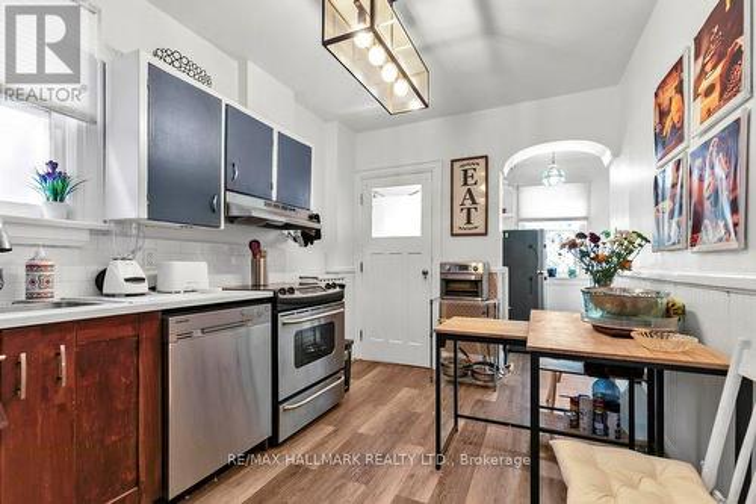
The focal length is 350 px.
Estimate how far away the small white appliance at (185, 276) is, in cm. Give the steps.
Edges: (156, 277), (209, 277)
True span ≈ 31.2 cm
Span in the image = 209 - 156 = 53 px
Depth = focal length · true span / span in the image = 350 · 31.2 / 53 = 206.0 cm
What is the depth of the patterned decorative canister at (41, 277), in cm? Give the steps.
Edges: (40, 247), (40, 301)
True span ≈ 24.5 cm
Span in the image = 301 - 247 = 54 px
Depth = focal length · true span / span in the image = 350 · 24.5 / 54 = 158.8 cm
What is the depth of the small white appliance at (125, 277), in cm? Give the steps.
Edges: (102, 282), (148, 282)
True span ≈ 23.7 cm
Span in the image = 148 - 102 = 46 px
Depth = focal length · true span / span in the image = 350 · 23.7 / 46 = 180.3 cm
